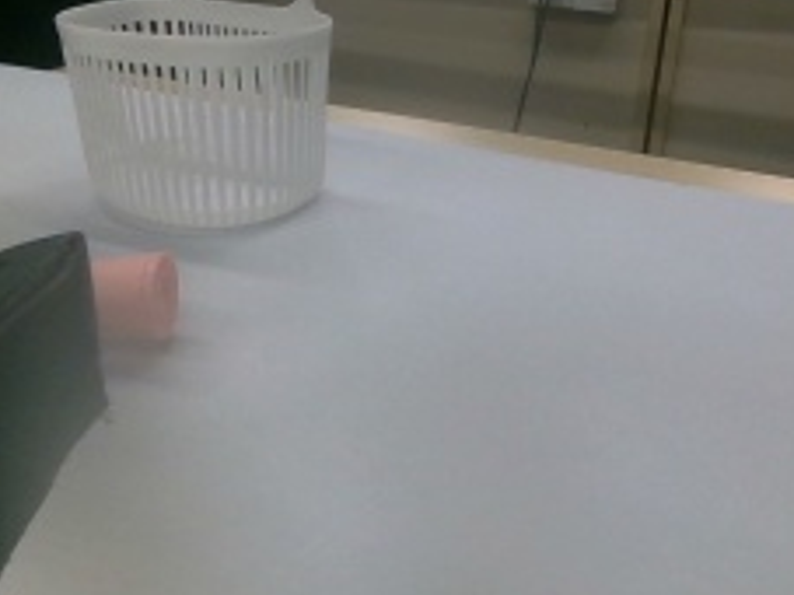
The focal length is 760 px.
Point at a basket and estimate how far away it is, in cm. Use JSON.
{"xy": [197, 75], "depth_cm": 33.0}
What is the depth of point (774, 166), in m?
1.47
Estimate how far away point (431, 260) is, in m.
0.34
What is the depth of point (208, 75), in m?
0.33
